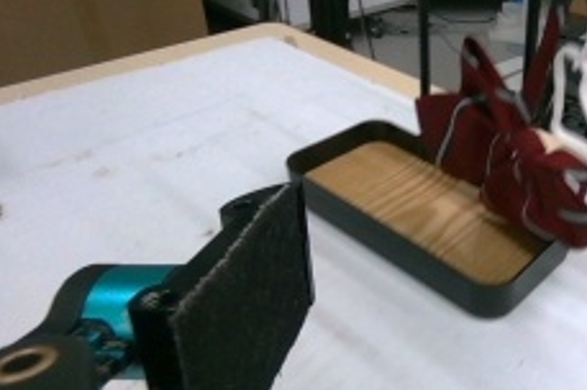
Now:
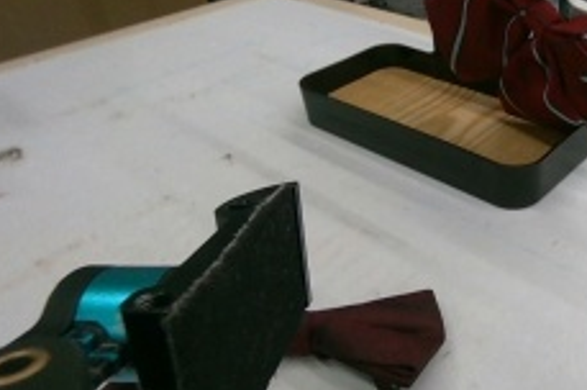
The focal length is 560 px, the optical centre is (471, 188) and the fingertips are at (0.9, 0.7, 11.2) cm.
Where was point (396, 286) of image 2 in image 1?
out of view
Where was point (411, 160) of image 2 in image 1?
[391, 254]
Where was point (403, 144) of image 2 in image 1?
[383, 242]
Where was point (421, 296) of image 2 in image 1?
out of view
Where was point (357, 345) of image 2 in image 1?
out of view
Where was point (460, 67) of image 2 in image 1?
[444, 165]
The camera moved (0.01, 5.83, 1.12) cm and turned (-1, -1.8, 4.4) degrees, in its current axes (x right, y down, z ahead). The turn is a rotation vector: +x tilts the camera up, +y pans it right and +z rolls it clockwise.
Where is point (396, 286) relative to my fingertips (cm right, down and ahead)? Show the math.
Match in image 1: out of view, so can't triangulate
Depth by eye ≈ 27.1 cm
Right of the camera = (x − centre x) × depth / focal length = (396 − 471) × 27.1 / 560 = -3.6 cm
Down from the camera = (y − centre y) × depth / focal length = (286 − 188) × 27.1 / 560 = 4.7 cm
Offset = (right, down, depth) − fingertips = (-3.6, 4.7, 27.1) − (0.9, 0.7, 11.2) = (-4.5, 4.0, 15.9) cm
Would the fingertips close on that exact spot? no
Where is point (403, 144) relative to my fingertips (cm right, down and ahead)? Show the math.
Match in image 1: (383, 242)
Lens distortion: small
With the camera's turn undone = (383, 242) rotated by (1, 1.8, -4.4) degrees = (405, 238)
Shift in y = 238 − 144 = 94 px
Pixels from centre = 238 − 188 = 50 px
Depth = (focal length × move down − pixels from centre × move ahead) / shift = (560 × 5.83 − 50 × 1.12) / 94 = (3264.8 − 56) / 94 = 3208.8 / 94 = 34.1 cm
Right of the camera = (x − centre x) × depth / focal length = (403 − 471) × 34.1 / 560 = -4.1 cm
Down from the camera = (y − centre y) × depth / focal length = (144 − 188) × 34.1 / 560 = -2.7 cm
Offset = (right, down, depth) − fingertips = (-4.1, -2.7, 34.1) − (0.9, 0.7, 11.2) = (-5.0, -3.4, 22.9) cm
Would the fingertips close on that exact spot? no
